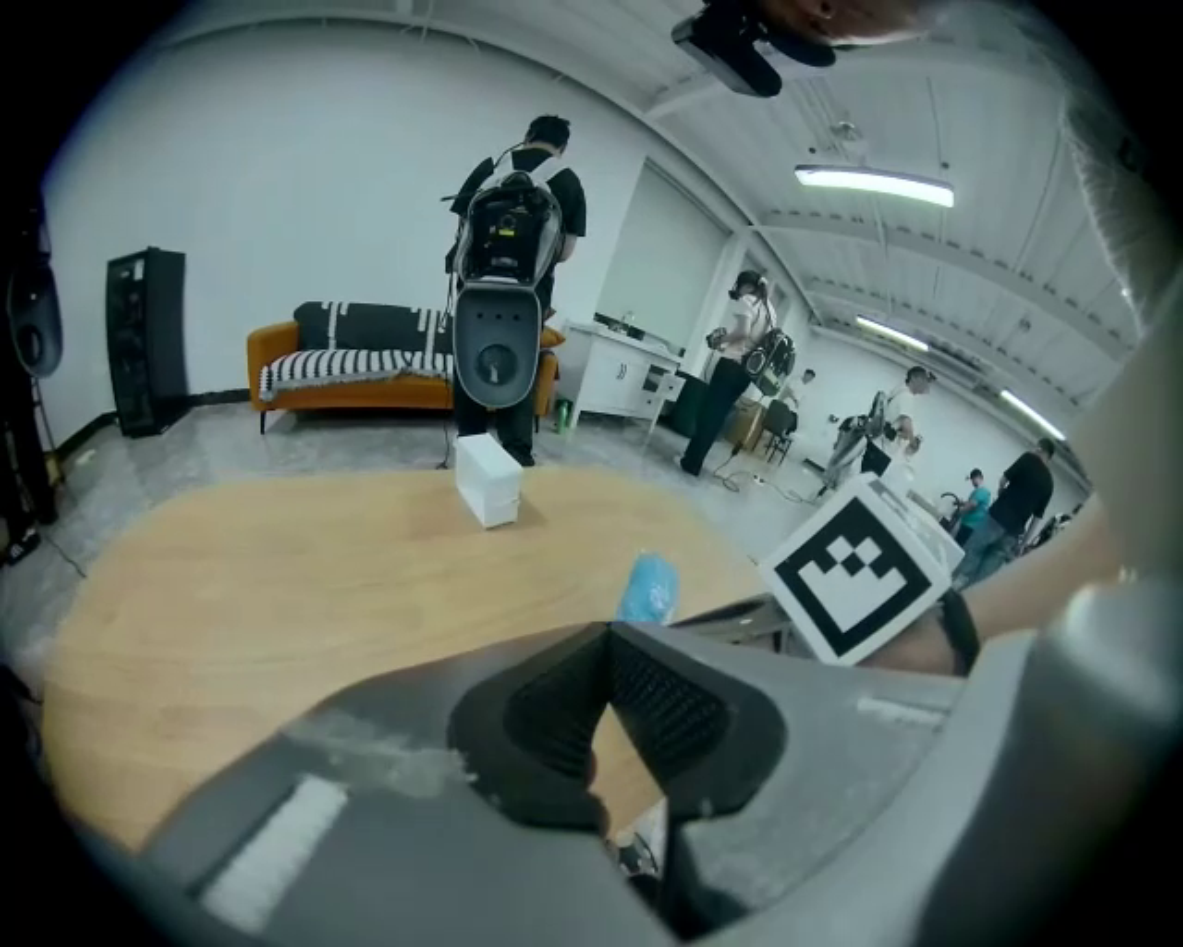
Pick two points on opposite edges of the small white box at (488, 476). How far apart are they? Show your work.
True size ≈ 12.6 cm
Edge pixels: (484, 433), (493, 526)
Size in pixels = √((493 − 484)² + (526 − 433)²) = 93 px
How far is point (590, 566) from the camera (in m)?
0.351
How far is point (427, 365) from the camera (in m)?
1.286
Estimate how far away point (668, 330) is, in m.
2.840
